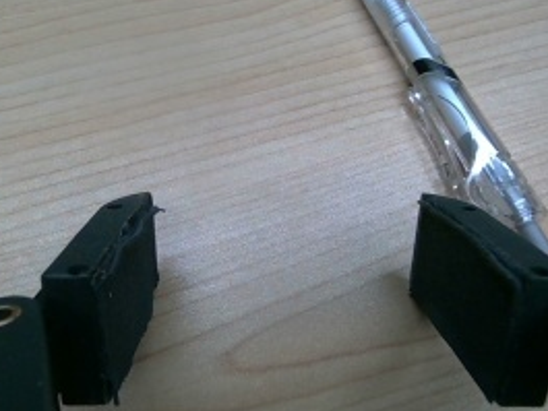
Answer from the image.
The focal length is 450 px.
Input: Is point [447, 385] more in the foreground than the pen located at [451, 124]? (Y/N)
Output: Y
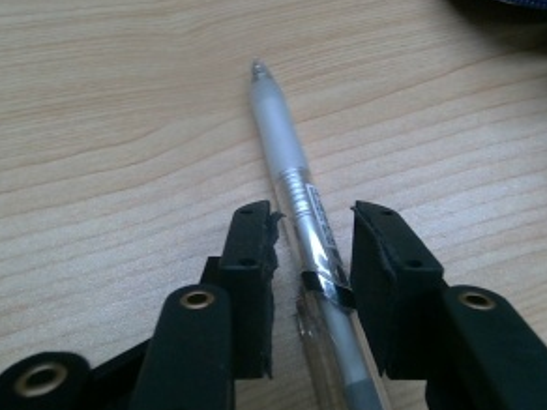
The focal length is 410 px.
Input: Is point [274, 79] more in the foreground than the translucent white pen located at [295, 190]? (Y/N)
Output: N
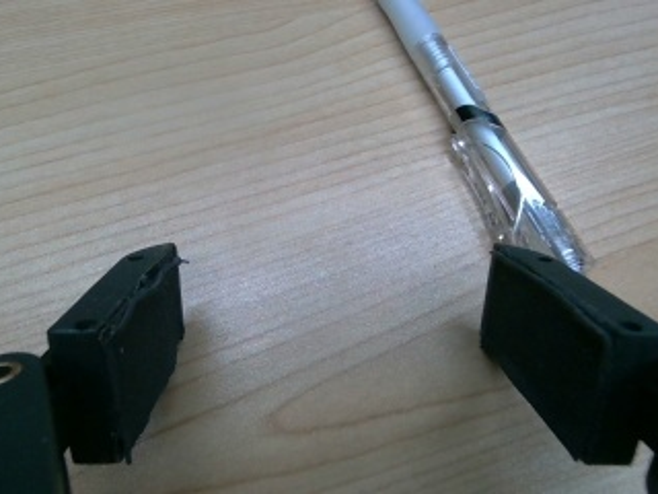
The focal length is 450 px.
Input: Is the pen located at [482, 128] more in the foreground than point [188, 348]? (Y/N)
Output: N
